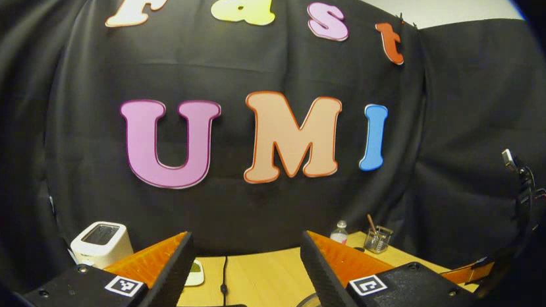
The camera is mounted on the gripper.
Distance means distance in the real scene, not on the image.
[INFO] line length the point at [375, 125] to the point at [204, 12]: 30.4 inches
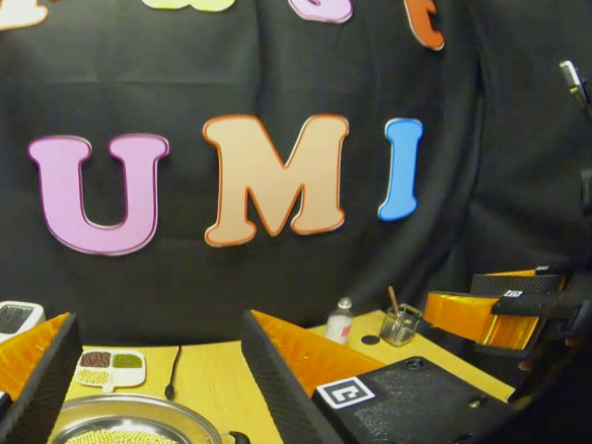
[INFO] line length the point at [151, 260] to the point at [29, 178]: 13.0 inches
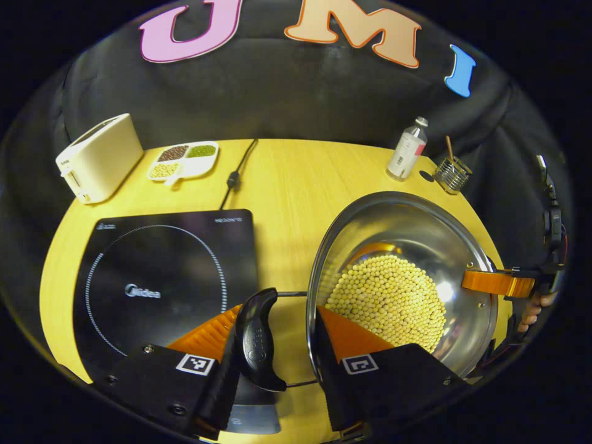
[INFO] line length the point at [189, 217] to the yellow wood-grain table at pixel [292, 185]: 7.9 inches
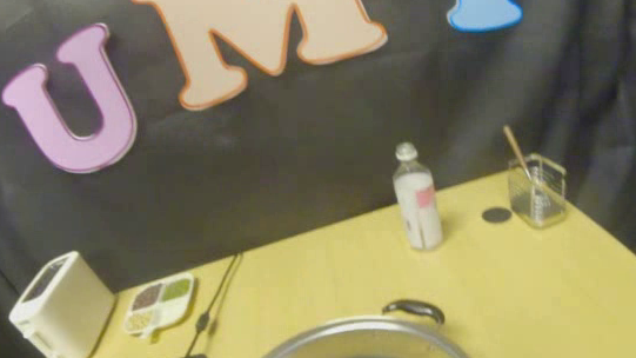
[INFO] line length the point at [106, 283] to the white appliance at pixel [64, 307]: 7.7 inches
